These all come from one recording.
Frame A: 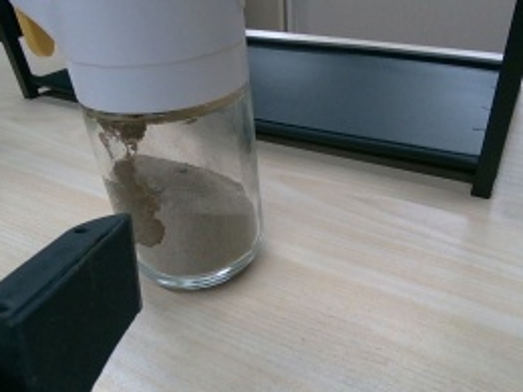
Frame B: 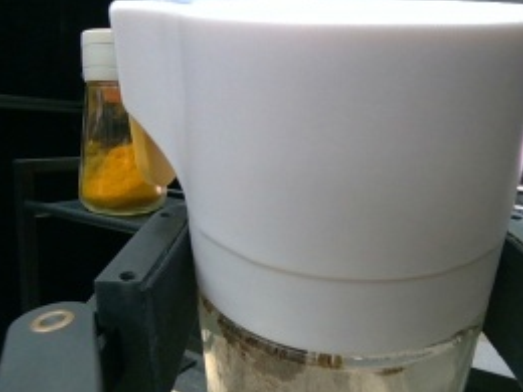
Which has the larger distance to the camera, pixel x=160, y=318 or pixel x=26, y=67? pixel x=26, y=67
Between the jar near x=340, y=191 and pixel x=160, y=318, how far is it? about 38 millimetres
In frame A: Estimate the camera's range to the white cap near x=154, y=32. about 167 millimetres
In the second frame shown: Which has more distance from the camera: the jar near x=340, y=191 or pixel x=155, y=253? pixel x=155, y=253
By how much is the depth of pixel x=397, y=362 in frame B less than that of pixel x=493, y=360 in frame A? 132 millimetres
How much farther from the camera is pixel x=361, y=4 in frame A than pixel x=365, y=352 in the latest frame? 1390 millimetres
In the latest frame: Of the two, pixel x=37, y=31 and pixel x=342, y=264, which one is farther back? pixel x=37, y=31
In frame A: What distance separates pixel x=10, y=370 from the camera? about 63 millimetres
